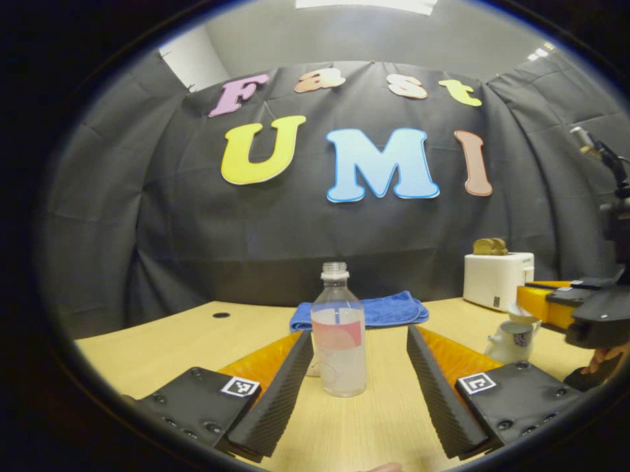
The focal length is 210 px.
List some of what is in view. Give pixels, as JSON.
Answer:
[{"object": "uncapped water bottle", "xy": [338, 334]}]

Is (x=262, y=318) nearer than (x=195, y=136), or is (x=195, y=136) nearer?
(x=262, y=318)

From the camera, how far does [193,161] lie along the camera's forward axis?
0.737 metres

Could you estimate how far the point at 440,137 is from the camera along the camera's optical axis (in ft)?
2.010

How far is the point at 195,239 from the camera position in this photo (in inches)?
27.95

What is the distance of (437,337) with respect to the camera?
104mm

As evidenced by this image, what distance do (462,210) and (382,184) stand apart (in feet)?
0.990

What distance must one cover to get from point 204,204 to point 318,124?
21.21 inches

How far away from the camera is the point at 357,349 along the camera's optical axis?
0.675 feet

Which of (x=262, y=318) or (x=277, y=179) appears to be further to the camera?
(x=277, y=179)

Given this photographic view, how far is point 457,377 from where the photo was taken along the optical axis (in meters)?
0.060

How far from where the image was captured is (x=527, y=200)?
532 millimetres

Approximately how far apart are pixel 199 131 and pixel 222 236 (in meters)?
0.593

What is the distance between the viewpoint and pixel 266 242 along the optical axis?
670 mm

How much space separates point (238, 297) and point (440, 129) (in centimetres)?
104.4

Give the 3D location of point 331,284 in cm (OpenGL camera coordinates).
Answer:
(1.7, -6.3, -23.3)

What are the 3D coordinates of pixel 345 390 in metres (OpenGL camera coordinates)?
(0.027, -0.223, -0.196)
